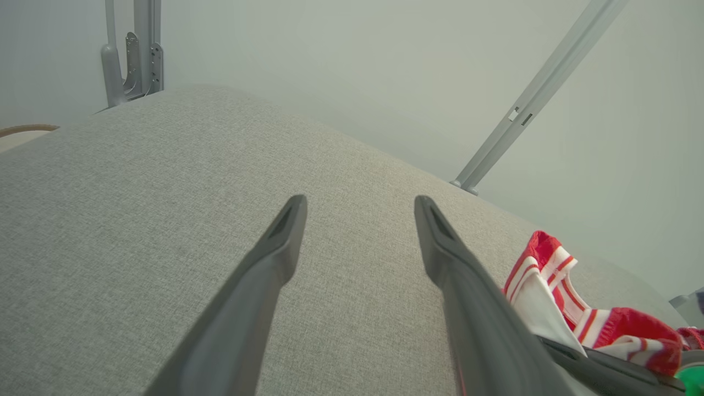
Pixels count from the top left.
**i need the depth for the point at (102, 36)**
Maybe 53.4cm.

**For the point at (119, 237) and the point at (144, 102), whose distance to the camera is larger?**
The point at (144, 102) is further away.

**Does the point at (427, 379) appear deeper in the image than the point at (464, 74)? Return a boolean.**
false

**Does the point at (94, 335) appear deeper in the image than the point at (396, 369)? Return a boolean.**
false

